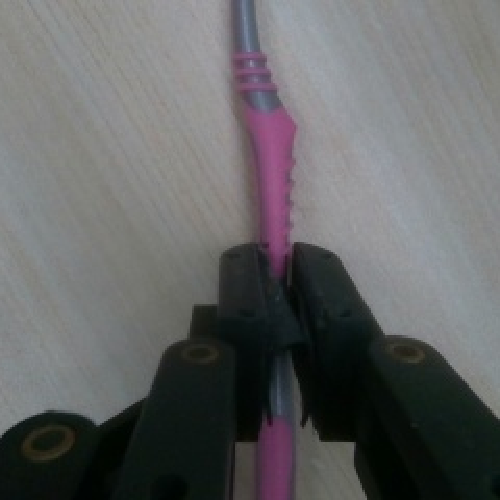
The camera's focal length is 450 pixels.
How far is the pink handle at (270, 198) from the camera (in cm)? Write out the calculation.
True size ≈ 3.4 cm
Endpoints: (270, 111), (270, 271)
Size in the image = 271 - 111 = 160 px
Depth = focal length · true size / size in the image = 450 · 3.4 / 160 = 9.6 cm
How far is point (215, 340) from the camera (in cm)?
7.3
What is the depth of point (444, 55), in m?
0.114
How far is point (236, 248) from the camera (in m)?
0.108
